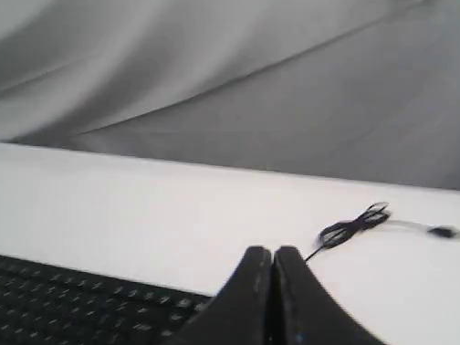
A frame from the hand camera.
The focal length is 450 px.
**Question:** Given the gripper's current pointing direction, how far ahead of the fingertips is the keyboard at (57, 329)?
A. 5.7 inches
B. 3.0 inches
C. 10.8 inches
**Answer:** C.

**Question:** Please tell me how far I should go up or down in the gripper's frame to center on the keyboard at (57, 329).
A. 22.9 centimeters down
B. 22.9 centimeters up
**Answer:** A.

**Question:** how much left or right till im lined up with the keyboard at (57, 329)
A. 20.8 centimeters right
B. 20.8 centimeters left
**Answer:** B.

